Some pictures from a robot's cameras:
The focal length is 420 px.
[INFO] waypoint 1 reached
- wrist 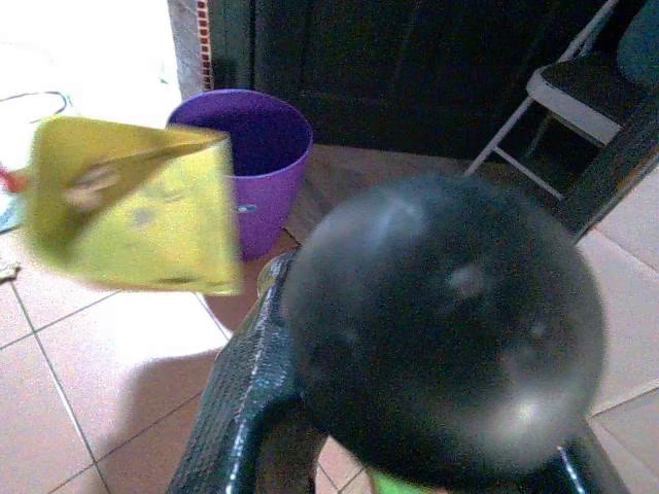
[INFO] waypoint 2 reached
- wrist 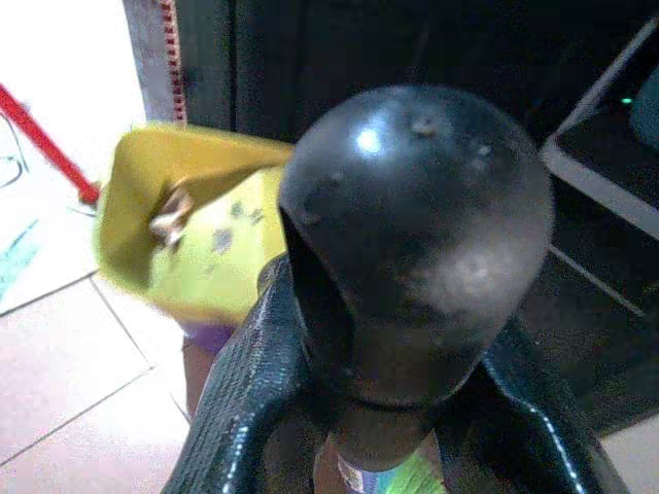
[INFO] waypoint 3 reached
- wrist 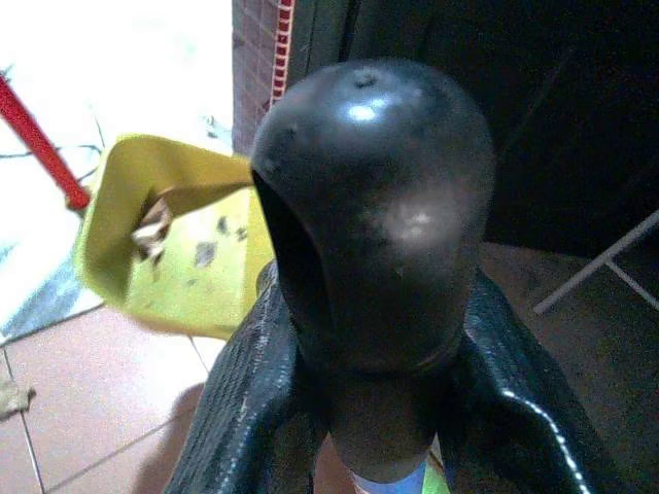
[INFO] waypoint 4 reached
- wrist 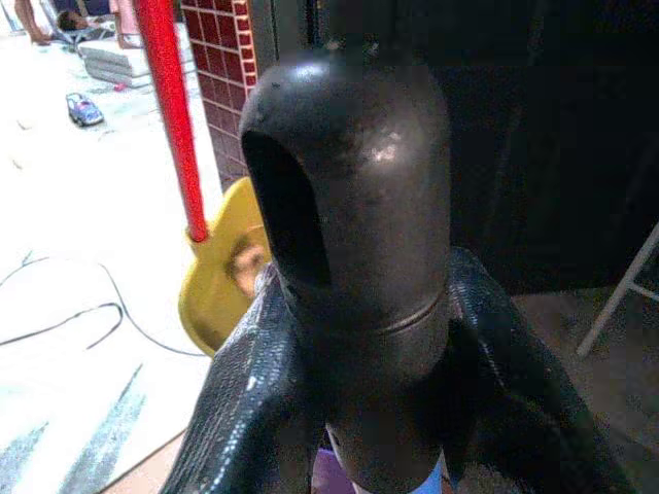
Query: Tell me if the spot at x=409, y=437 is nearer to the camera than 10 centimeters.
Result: Yes.
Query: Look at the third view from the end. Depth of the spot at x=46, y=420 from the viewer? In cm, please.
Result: Approximately 78.7 centimeters.
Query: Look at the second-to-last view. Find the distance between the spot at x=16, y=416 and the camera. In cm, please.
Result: Approximately 74.5 centimeters.
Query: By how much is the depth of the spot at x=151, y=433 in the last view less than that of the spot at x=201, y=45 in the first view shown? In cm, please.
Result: 17.9 centimeters.
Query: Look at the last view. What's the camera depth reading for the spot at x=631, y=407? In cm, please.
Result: Approximately 87.0 centimeters.
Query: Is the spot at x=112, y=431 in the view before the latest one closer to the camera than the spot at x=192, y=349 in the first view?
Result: Yes.
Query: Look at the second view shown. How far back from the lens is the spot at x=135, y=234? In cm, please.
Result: Approximately 57.9 centimeters.
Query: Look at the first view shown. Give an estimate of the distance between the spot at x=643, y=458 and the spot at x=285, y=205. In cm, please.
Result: Approximately 71.5 centimeters.
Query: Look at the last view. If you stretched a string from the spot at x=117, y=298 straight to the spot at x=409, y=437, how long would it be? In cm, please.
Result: Approximately 127.7 centimeters.
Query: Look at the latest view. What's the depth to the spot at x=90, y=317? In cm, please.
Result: Approximately 114.0 centimeters.
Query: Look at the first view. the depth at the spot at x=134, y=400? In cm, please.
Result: Approximately 80.9 centimeters.
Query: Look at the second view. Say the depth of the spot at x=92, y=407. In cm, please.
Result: Approximately 81.0 centimeters.
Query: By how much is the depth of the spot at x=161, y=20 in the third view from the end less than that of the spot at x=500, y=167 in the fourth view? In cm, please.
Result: 12.4 centimeters.
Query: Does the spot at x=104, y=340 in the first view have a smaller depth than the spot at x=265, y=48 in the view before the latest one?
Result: No.
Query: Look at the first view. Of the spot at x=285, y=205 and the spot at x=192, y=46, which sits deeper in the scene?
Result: The spot at x=192, y=46.
